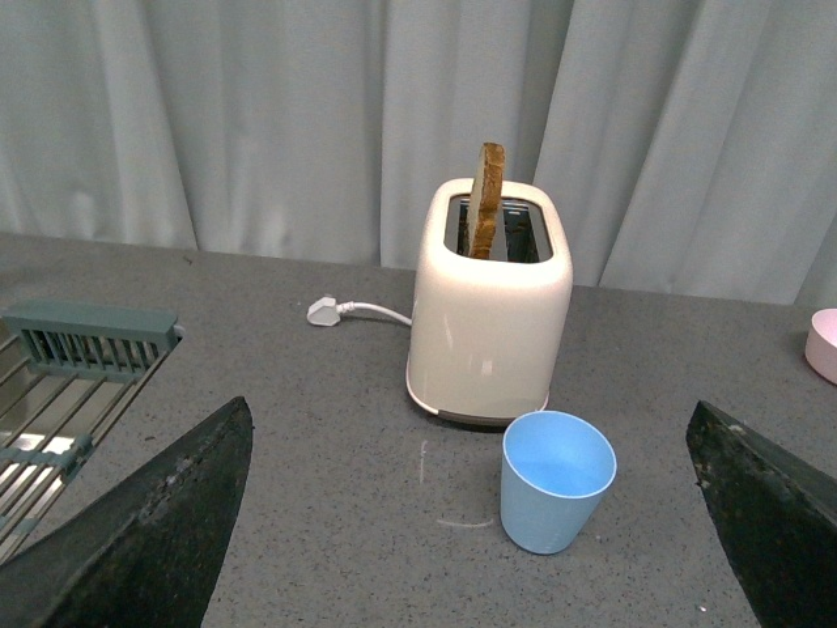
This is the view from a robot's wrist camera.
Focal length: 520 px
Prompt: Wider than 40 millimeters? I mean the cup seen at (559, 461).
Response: yes

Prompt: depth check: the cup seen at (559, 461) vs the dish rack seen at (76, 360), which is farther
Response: dish rack

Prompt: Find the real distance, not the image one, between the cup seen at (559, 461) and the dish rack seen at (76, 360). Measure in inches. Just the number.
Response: 22.2

